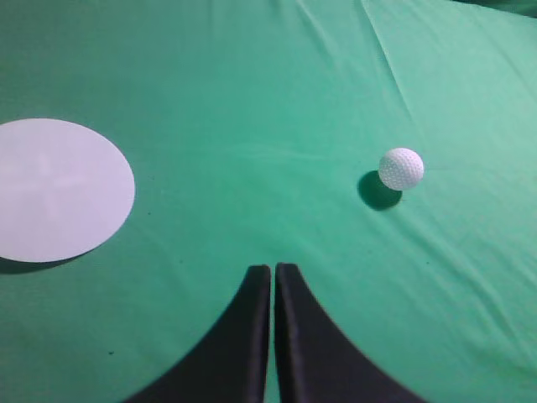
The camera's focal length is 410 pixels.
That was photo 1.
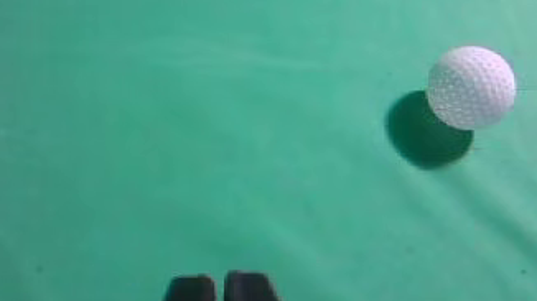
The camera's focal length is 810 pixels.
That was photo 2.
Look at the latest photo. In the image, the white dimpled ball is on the right.
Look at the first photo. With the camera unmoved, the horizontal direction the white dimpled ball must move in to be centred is left.
